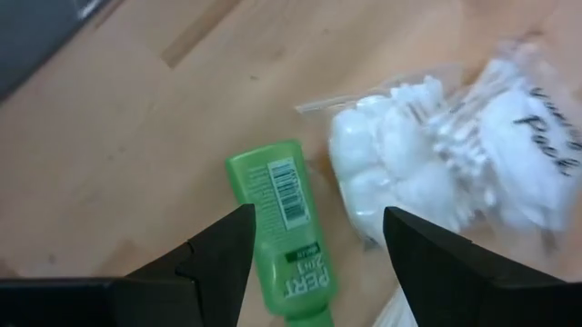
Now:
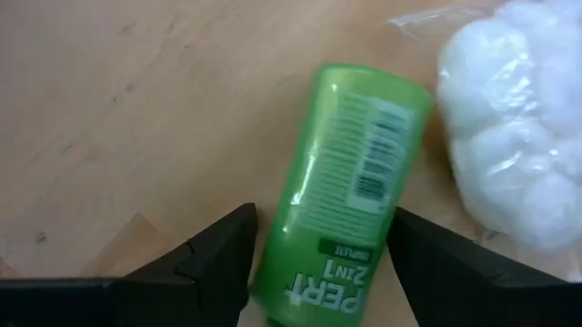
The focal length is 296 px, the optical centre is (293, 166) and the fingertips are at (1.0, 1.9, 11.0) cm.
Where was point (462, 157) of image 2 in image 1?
[345, 192]
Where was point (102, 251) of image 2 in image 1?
[100, 264]
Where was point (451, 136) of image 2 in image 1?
[339, 179]
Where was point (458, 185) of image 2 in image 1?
[346, 210]
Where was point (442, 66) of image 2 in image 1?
[329, 136]
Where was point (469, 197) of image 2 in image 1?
[352, 218]
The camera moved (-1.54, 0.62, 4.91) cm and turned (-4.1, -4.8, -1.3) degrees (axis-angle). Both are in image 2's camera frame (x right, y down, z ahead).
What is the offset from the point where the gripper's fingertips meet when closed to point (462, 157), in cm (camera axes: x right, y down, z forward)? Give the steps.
Same point in image 1: (345, 192)
Lens distortion: small
With the camera's turn undone = (345, 192) rotated by (4.1, 4.8, 1.3) degrees = (370, 172)
Parallax in x = 370 - 462 = -92 px
Pixels from centre = 370 - 293 = 77 px
Depth = (focal length × move right - pixels from centre × move ahead) / parallax = (296 × (-1.54) - 77 × 4.91) / (-92) = (-455.84 - 378.07) / (-92) = -833.91 / (-92) = 9.1 cm
Right of the camera = (x - centre x) × depth / focal length = (462 - 293) × 9.1 / 296 = 5.2 cm
Down from the camera = (y - centre y) × depth / focal length = (157 - 166) × 9.1 / 296 = -0.3 cm
Offset = (right, down, depth) - fingertips = (5.2, -0.3, 9.1) - (1.0, 1.9, 11.0) = (4.2, -2.2, -1.9) cm
Between the fingers? no
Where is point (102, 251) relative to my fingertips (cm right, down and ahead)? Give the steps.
Same point in image 1: (100, 264)
Lens distortion: small
With the camera's turn undone = (100, 264) rotated by (4.1, 4.8, 1.3) degrees = (135, 233)
Parallax in x = 135 - 102 = 33 px
Pixels from centre = 135 - 293 = -158 px
Depth = (focal length × move right - pixels from centre × move ahead) / parallax = (296 × (-1.54) - (-158) × 4.91) / 33 = (-455.84 - (-775.78)) / 33 = 319.94 / 33 = 9.7 cm
Right of the camera = (x - centre x) × depth / focal length = (102 - 293) × 9.7 / 296 = -6.3 cm
Down from the camera = (y - centre y) × depth / focal length = (251 - 166) × 9.7 / 296 = 2.8 cm
Offset = (right, down, depth) - fingertips = (-6.3, 2.8, 9.7) - (1.0, 1.9, 11.0) = (-7.3, 0.9, -1.3) cm
Between the fingers? no
